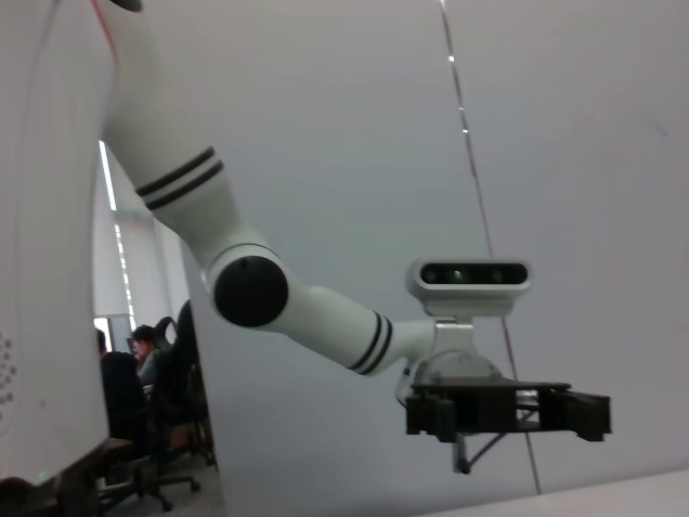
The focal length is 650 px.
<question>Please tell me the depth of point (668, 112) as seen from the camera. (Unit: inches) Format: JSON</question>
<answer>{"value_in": 32.9}</answer>
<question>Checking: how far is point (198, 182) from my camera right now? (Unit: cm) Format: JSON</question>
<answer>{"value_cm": 48.9}</answer>
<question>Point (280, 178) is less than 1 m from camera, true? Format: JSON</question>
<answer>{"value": true}</answer>
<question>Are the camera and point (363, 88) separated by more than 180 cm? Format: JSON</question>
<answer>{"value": false}</answer>
